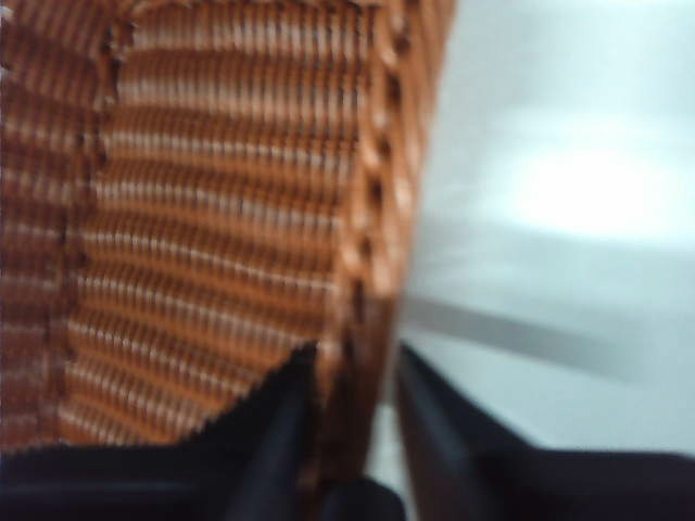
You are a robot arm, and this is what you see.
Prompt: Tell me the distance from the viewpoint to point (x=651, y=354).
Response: Approximately 0.143 m.

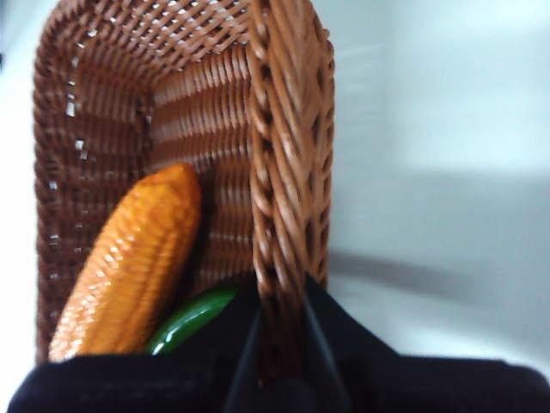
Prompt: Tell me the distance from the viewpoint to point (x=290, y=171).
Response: Approximately 0.106 m.

